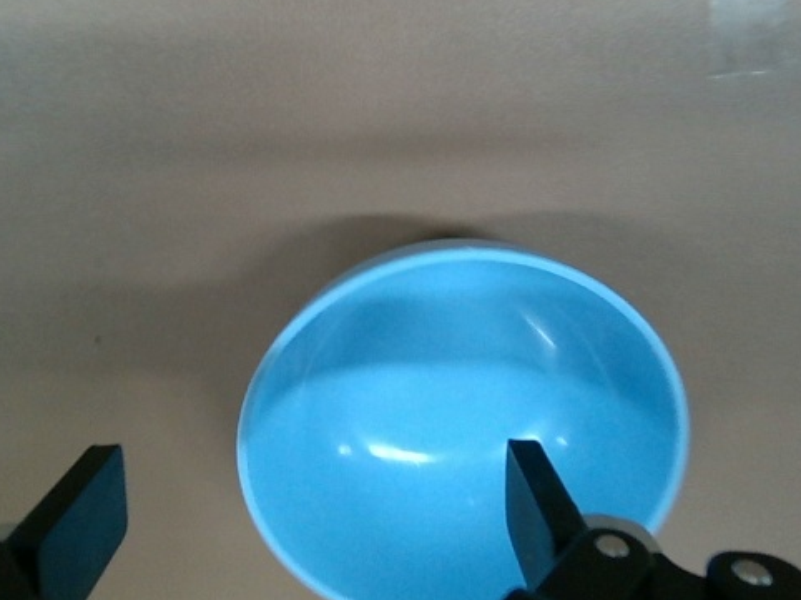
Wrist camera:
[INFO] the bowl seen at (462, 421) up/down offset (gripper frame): 2.3cm down.
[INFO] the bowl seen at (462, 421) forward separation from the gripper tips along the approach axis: 7.5cm.
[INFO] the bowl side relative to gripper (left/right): Right.
